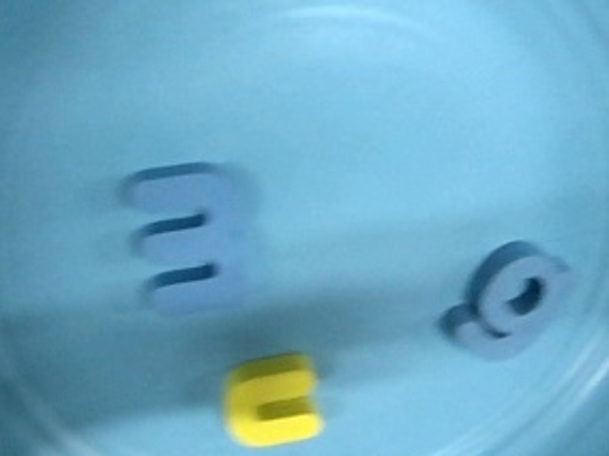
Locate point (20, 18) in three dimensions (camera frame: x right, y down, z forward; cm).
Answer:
(-5.8, -4.3, 16.6)

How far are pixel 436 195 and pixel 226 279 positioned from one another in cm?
5.6

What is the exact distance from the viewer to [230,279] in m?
0.20

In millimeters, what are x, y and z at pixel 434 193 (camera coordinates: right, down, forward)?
(32, -9, 207)

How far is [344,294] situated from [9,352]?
83mm

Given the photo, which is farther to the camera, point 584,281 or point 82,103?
point 584,281

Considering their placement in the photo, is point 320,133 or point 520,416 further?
point 520,416

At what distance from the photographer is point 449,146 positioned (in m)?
0.20

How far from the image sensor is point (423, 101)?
0.20m

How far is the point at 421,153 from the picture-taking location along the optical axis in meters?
0.20

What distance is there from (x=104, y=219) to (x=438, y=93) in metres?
0.09

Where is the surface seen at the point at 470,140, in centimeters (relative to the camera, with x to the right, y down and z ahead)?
(4.1, -2.2, 20.2)

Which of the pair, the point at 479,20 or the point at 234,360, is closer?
the point at 479,20

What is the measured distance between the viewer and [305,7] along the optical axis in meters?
0.18

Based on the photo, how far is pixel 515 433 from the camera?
233 mm

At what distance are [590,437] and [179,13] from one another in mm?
154

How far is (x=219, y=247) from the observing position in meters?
0.20

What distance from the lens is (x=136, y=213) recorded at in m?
0.20

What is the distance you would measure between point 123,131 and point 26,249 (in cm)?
3.7

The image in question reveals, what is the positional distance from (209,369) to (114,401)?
2.5 cm

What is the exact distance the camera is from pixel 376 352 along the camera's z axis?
22.2cm
